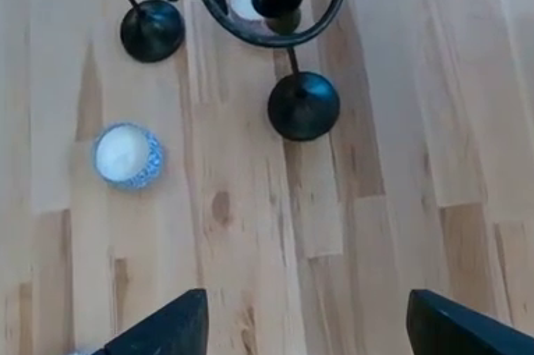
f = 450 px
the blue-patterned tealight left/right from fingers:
Left by 149 millimetres.
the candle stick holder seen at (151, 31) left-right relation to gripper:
Left.
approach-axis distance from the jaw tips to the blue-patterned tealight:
328 millimetres.
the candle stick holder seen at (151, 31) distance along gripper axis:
400 millimetres.
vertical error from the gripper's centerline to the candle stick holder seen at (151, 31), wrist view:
Up by 85 millimetres.
